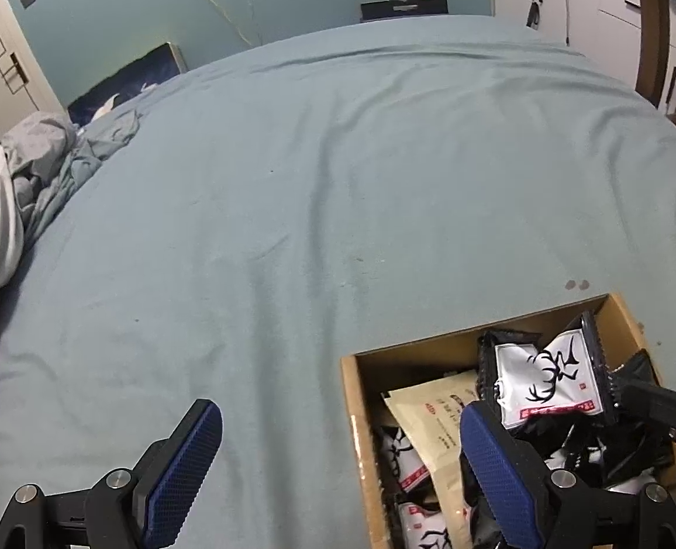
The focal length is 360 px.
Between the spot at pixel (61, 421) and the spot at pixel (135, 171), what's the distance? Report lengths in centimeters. ~40.7 centimeters
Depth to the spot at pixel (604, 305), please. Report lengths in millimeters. Close to 180 millimeters.
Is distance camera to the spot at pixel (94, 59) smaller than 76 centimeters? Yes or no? No
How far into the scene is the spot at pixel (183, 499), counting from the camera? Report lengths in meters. Maybe 0.074 meters.
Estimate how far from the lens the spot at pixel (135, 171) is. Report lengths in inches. Looks like 20.1 inches.
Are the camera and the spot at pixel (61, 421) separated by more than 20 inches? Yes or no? No
